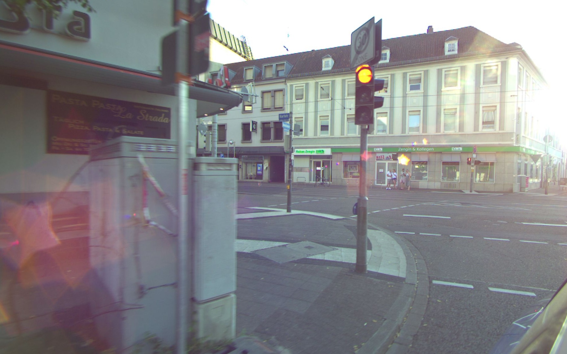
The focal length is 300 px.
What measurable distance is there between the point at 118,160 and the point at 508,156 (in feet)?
95.2

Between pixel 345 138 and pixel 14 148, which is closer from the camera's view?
pixel 14 148

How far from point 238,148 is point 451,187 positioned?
21.7m

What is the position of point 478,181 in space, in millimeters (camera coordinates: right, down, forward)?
(16633, 409, 25754)

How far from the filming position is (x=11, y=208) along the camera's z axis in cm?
240

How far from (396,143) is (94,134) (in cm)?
2722

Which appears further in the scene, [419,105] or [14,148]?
[419,105]

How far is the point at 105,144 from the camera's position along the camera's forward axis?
5346 mm

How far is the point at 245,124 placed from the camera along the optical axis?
37.1 metres

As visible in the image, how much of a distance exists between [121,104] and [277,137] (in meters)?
34.2

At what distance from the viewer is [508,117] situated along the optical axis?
24.8 m

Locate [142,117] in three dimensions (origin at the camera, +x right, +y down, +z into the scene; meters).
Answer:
(-2.70, -1.10, 5.72)

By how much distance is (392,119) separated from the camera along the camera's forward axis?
1125 inches

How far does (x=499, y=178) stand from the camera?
25.1 metres

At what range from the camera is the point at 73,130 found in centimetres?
499

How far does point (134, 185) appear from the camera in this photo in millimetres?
2044

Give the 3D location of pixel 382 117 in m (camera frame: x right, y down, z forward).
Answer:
(9.66, -5.60, 29.22)

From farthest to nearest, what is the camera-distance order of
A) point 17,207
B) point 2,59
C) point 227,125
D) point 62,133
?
point 227,125 → point 62,133 → point 2,59 → point 17,207

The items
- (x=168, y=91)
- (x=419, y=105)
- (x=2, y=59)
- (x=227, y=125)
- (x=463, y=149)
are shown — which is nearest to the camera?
(x=2, y=59)

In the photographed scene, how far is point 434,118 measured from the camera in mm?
27018

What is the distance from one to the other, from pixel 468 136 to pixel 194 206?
26.8 metres

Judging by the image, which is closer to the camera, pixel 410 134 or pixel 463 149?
pixel 463 149

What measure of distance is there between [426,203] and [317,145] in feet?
62.3
